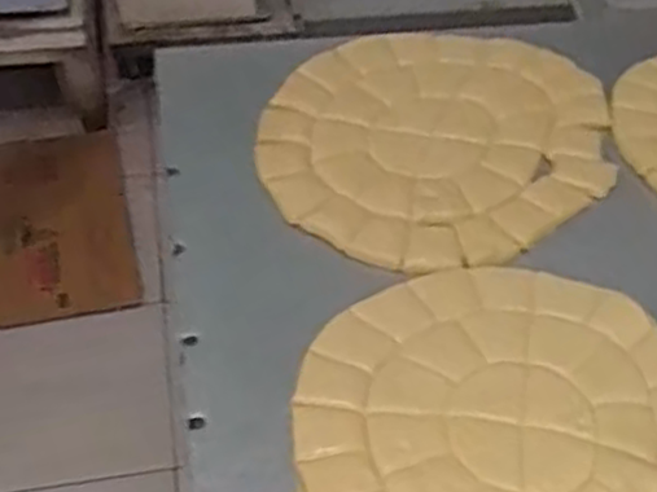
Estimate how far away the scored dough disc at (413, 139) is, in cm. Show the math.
Edge pixels: (255, 165), (616, 165)
True span ≈ 33.1 cm
Span in pixels = 616 − 255 = 361 px
Focal length ≈ 880 px
Depth = focal length × true span ÷ span in pixels = 880 × 33.1 ÷ 361 = 80.7 cm
